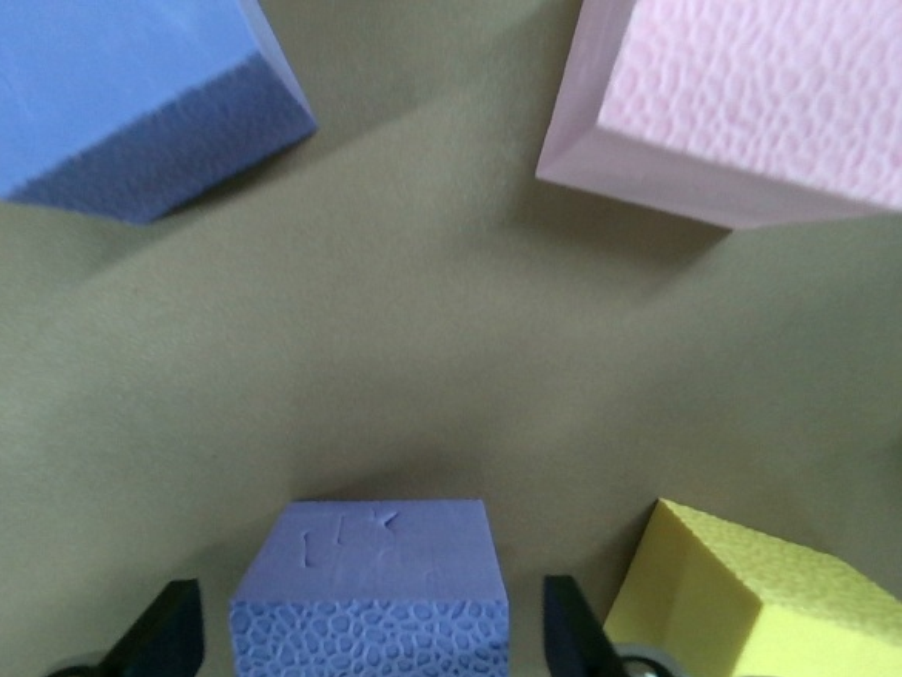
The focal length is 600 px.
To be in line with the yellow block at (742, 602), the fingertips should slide 8.4 cm right.
